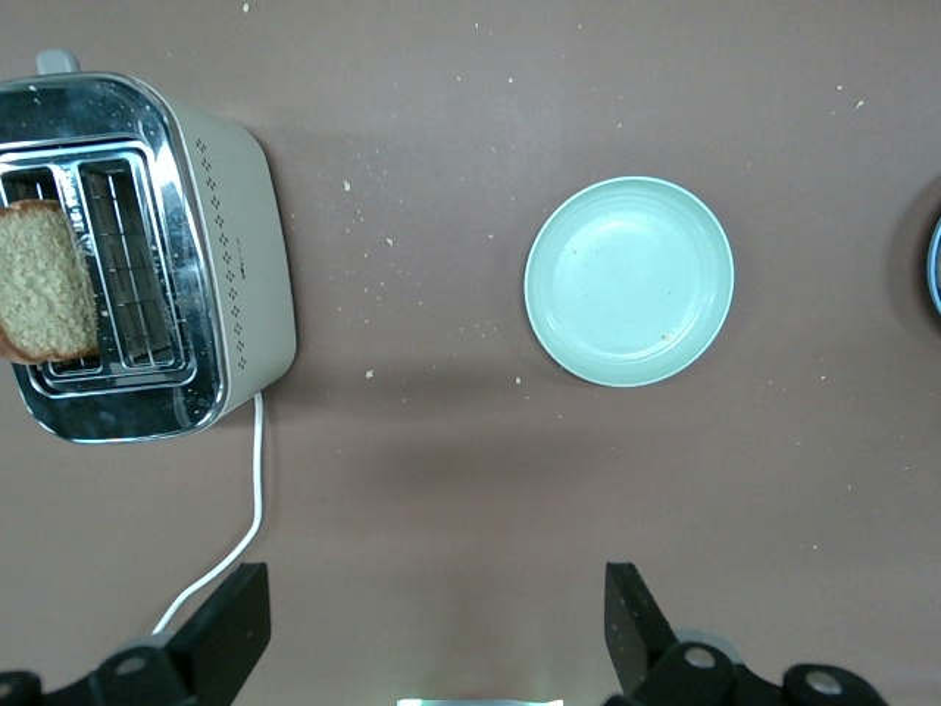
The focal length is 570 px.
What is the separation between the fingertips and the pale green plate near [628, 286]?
44.5 cm.

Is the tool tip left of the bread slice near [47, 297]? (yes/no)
No.

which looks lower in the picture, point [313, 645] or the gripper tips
Point [313, 645].

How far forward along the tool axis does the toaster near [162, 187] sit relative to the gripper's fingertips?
22.1 cm.

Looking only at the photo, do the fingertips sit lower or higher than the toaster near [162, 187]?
Lower.

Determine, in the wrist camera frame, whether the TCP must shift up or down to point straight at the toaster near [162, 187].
Up.

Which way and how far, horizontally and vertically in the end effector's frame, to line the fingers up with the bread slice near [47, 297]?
Left 27.5 cm and up 8.4 cm.

